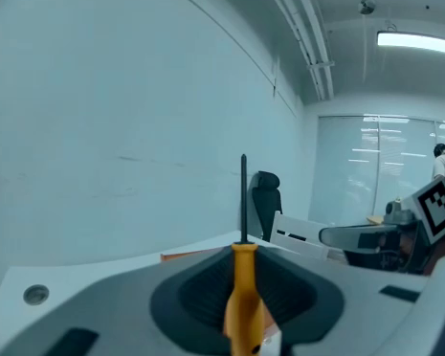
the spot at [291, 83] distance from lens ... 1.814 m
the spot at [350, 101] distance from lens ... 1.742 m
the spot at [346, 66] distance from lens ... 1.715 m
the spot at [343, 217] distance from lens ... 1.792 m
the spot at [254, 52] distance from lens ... 1.108 m
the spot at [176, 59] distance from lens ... 0.637 m
